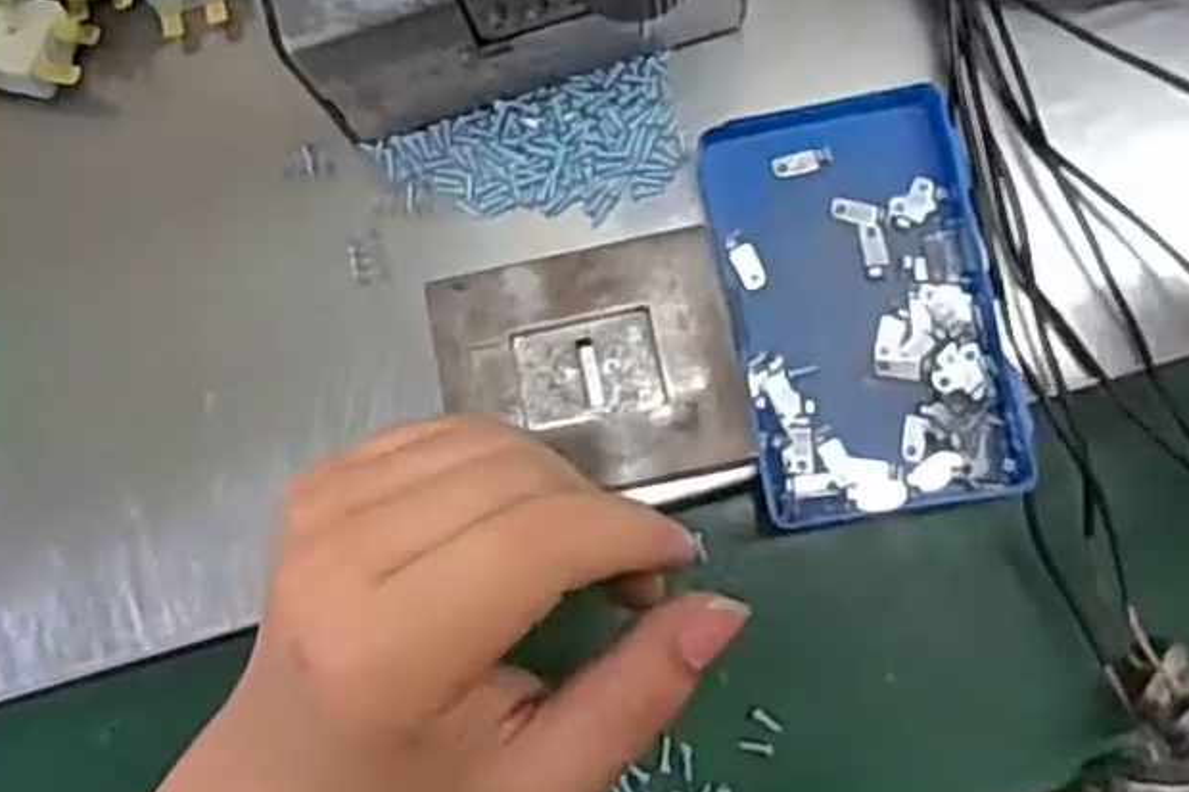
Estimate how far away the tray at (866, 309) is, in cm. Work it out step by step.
Endpoints: (823, 103), (907, 512)
True size ≈ 11.9 cm
Size in pixels = √((907 - 823)² + (512 - 103)²) = 418 px
Focal length ≈ 1190 px
Distance = focal length · true size / size in pixels = 1190 · 11.9 / 418 = 33.9 cm
